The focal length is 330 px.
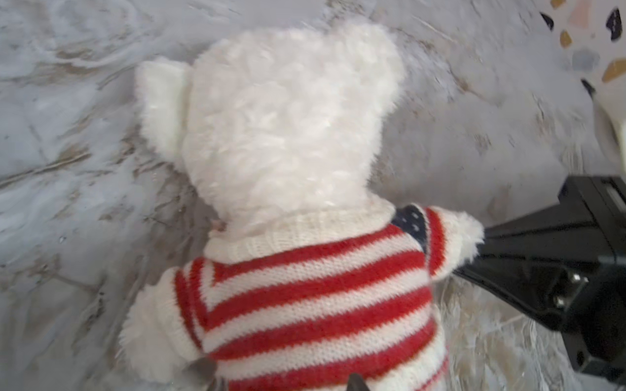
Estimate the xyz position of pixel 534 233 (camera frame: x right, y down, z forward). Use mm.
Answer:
(129, 22, 207)

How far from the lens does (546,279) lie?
209 mm

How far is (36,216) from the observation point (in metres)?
0.179

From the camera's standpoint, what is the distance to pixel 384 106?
195 millimetres

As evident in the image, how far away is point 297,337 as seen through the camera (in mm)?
128

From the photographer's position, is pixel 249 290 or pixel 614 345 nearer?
pixel 249 290

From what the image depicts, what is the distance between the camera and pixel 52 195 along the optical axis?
18.6 centimetres

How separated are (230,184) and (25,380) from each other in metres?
0.140

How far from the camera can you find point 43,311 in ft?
0.545

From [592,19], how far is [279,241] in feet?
2.310

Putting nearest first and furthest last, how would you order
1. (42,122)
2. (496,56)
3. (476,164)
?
(42,122)
(476,164)
(496,56)

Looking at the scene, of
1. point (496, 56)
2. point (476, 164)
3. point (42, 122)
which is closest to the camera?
point (42, 122)

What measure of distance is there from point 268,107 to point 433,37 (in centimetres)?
33.3

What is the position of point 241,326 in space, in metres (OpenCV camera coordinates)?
(-0.030, 0.051, 0.133)

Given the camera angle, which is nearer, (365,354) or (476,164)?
(365,354)

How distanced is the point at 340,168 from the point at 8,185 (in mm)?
189

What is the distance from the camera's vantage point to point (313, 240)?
14.2cm

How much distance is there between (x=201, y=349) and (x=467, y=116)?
36.3cm

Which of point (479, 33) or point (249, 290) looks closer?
point (249, 290)

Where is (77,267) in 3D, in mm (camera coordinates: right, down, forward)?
(-136, 39, 180)

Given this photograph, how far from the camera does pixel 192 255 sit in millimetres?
210

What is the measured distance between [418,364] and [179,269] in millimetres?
115

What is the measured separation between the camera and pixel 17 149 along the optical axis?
186mm
